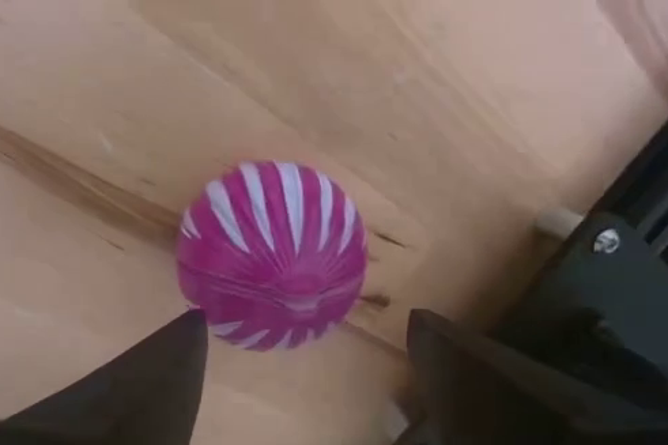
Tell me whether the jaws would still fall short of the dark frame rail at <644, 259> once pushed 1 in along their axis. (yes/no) Yes
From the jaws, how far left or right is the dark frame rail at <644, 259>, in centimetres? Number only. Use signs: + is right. 14
